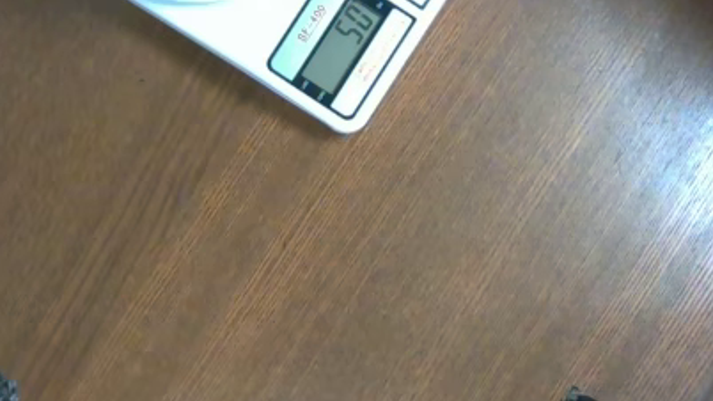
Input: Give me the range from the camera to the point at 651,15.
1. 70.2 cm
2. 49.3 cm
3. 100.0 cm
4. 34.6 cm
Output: 4
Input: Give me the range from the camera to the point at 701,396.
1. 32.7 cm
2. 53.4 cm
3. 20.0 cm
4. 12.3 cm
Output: 1
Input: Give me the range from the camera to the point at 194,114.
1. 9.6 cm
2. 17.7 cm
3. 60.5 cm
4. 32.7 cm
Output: 4
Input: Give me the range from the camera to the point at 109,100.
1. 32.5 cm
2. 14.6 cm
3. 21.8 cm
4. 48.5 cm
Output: 1
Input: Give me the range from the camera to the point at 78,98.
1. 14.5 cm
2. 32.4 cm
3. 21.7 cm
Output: 2
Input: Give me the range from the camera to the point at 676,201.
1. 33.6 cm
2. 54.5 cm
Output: 1
